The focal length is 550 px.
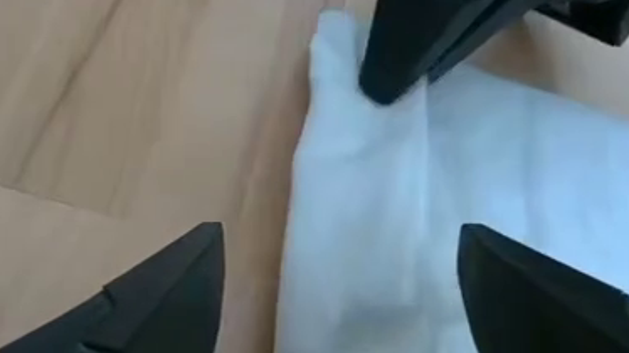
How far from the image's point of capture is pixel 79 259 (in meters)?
0.121

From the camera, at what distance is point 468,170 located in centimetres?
17.5

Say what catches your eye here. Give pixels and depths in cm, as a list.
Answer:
- napkin (392, 300): 14.0 cm

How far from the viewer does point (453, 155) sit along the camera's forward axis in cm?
17.6

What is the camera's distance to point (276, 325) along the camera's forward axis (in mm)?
127

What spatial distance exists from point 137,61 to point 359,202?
7.4 centimetres

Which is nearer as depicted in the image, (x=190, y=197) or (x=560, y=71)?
(x=190, y=197)

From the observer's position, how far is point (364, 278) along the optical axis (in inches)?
5.50

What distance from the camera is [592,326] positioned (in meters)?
0.069

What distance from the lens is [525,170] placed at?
18.4 cm

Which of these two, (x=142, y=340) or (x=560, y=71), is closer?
(x=142, y=340)

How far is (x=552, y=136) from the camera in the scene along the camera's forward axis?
0.198 meters

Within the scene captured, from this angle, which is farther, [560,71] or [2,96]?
[560,71]

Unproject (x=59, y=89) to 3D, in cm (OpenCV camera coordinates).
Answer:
(-6.7, -2.3, 13.9)

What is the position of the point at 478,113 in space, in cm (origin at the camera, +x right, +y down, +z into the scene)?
(5.6, -2.2, 19.0)

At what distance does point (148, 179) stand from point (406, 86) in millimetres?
84

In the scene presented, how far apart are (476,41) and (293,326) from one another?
109 millimetres

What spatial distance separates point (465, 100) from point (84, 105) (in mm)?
124
